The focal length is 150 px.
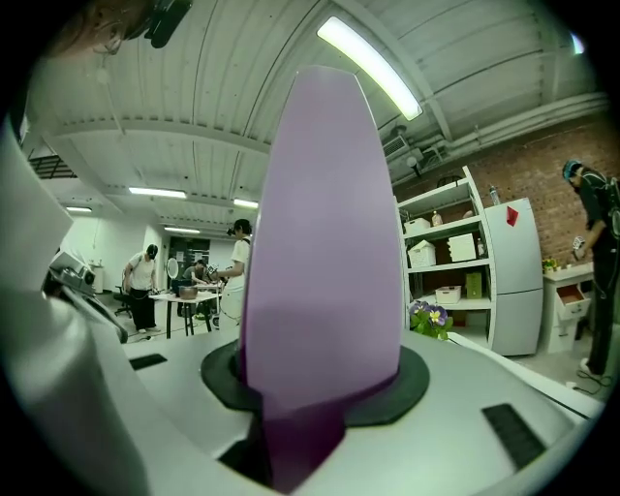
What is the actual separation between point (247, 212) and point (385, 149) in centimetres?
399.8

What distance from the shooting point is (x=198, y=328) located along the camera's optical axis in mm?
2217

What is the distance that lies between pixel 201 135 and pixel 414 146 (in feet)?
9.90

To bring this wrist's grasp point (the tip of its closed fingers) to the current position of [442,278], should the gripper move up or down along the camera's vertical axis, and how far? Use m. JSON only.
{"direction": "down", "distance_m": 0.423}

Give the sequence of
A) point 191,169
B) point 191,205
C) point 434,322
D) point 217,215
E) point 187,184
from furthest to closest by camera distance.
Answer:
point 217,215
point 191,205
point 187,184
point 191,169
point 434,322

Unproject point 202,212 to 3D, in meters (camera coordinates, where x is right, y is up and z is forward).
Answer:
(-3.424, 1.049, 3.963)

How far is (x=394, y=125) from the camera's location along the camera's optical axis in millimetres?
1552

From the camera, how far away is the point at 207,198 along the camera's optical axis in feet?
10.35

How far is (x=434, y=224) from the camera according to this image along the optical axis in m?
1.44

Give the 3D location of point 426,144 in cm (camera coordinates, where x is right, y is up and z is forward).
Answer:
(171.9, 150.3, 157.5)

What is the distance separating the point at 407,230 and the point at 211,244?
21.165 ft

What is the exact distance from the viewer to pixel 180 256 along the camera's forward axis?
16.129ft

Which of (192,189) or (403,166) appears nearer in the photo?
(403,166)

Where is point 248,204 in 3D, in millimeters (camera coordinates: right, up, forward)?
(-1354, 884, 2963)

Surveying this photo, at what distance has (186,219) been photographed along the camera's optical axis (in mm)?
4295

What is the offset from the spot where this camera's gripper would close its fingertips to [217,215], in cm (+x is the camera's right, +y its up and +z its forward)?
(-308.7, 105.2, 420.3)

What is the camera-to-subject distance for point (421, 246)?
1482mm

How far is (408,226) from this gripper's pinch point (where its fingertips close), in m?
2.03

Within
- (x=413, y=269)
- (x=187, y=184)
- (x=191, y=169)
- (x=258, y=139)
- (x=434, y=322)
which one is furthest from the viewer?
(x=187, y=184)

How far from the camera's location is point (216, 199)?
129.27 inches

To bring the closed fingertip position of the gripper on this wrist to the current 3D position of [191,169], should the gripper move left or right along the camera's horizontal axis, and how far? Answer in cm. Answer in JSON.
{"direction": "left", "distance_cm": 227.0}

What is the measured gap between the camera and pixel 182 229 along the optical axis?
419.2 centimetres

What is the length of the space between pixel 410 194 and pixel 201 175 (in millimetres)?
3997

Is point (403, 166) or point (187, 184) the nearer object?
point (403, 166)

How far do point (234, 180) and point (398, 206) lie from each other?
307.8 centimetres

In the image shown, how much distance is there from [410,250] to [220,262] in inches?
247.91

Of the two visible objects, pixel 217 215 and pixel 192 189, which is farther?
pixel 217 215
